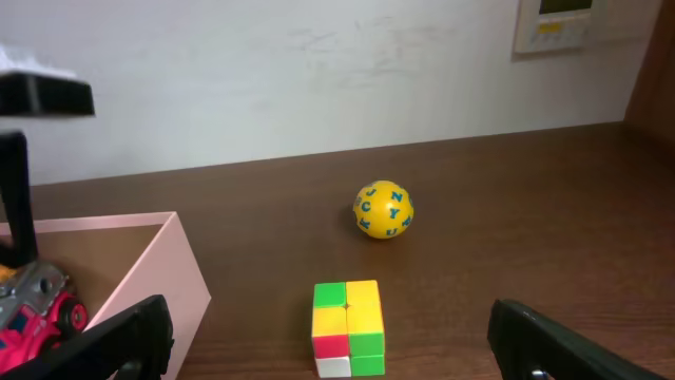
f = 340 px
The camera's distance to the surface at (x=524, y=360) comes out to 0.080m.
The surface at (x=317, y=65) appears at a camera distance of 0.555m.
The surface at (x=75, y=127) is at a depth of 0.585m.
The distance separating the surface at (x=524, y=360) and the surface at (x=421, y=219) is roughly 0.348m.
From the camera's viewpoint, the closer of the surface at (x=421, y=219) and the surface at (x=570, y=259) is the surface at (x=570, y=259).
In camera coordinates, the surface at (x=170, y=91) has a depth of 0.563m.
